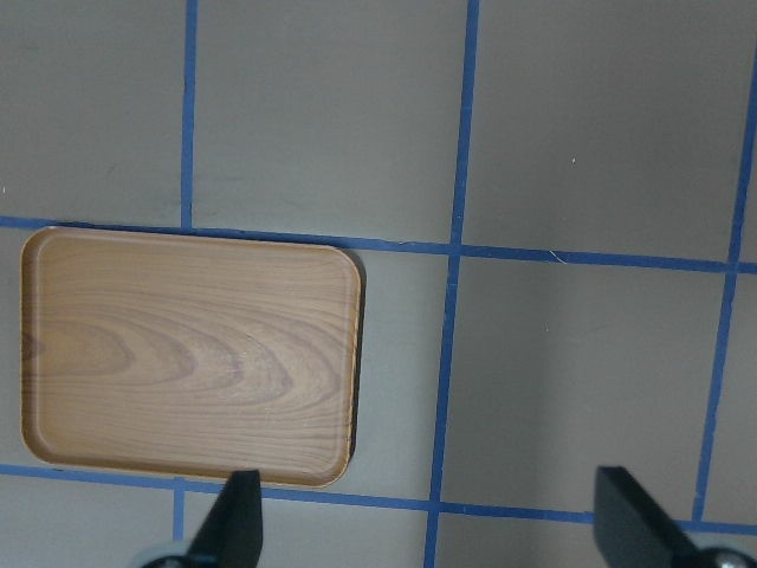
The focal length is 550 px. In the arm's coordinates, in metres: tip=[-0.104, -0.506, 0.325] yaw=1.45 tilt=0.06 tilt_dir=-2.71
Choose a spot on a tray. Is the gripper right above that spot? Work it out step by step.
Tray: pixel (182, 355)
Spot straight below the gripper: (411, 327)
Error right in the image ≈ -0.211 m
Error up in the image ≈ -0.023 m
Image right, in the arm's axes = (cos(yaw), sin(yaw)) = (cos(1.45), sin(1.45)) = (0.121, 0.993)
Image up, in the arm's axes = (-sin(yaw), cos(yaw)) = (-0.993, 0.121)
Move = error right × image right + error up × image up = -0.211 × (0.121, 0.993) + (-0.023) × (-0.993, 0.121) = (-0.003, -0.212) m
New position = tip + move = (-0.104, -0.506) + (-0.003, -0.212) = (-0.107, -0.718) m
Length of the move = √((-0.003)² + (-0.212)²) = 0.212 m
Lined up (within 0.02 m)? 0.212 ≥ 0.02, so no
